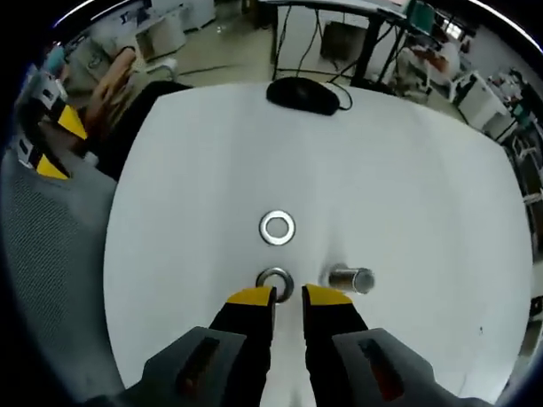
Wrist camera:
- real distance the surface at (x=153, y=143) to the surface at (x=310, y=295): 289 millimeters
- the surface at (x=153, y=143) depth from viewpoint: 239 millimeters
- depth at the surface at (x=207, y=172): 216 millimeters
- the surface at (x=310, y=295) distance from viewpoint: 91 millimeters
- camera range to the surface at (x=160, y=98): 285 millimeters
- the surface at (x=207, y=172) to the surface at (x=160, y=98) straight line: 237 millimeters
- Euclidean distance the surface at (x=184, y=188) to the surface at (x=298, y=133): 163 millimeters
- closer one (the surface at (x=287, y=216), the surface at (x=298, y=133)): The surface at (x=287, y=216)
